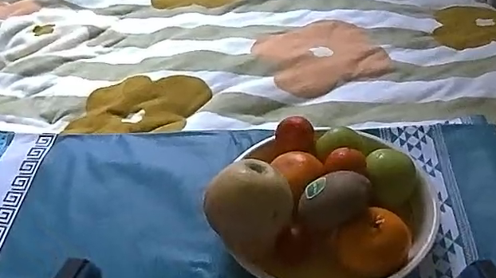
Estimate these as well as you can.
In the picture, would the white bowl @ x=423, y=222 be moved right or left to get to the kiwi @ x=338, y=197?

left

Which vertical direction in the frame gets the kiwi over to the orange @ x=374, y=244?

down

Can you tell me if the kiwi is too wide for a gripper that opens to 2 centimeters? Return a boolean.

true

